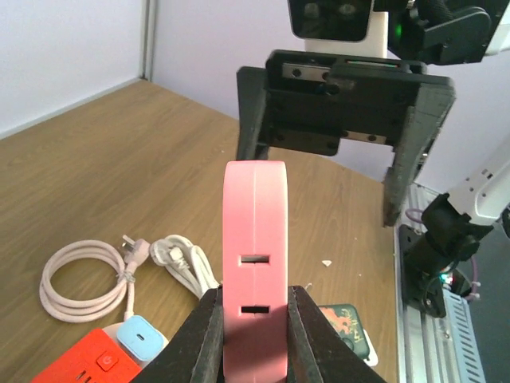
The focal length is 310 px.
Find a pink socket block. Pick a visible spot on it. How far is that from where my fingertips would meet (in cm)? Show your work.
Where the fingertips would meet: at (256, 307), depth ≈ 9.5 cm
Pink socket block: at (256, 223), depth ≈ 7.9 cm
Forward = object depth - fingertip depth = 7.9 - 9.5 = -1.6 cm
Right of the fingertips ≈ 0.0 cm
Down from the fingertips ≈ -2.7 cm
Straight-line distance = sqrt(forward^2 + right^2 + down^2) = sqrt((-1.6)^2 + 0.0^2 + (-2.7)^2) = 3.1 cm
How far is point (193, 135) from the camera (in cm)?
69.7
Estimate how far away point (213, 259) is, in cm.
46.0
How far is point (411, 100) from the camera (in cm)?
18.4
